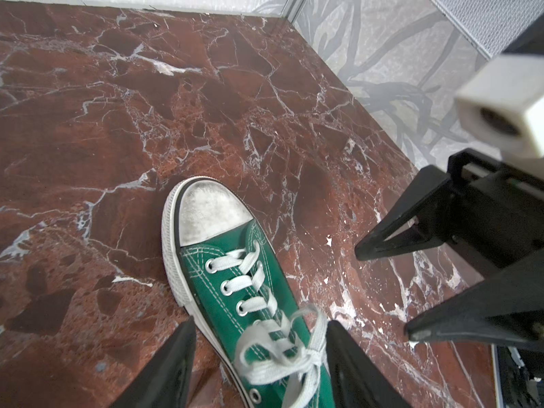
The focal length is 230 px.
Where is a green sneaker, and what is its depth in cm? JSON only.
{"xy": [231, 288], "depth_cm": 16.4}
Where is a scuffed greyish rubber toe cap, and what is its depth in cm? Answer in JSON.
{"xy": [212, 210], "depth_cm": 18.5}
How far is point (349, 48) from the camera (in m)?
0.593
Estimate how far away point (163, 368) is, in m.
0.069
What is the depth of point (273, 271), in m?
0.197
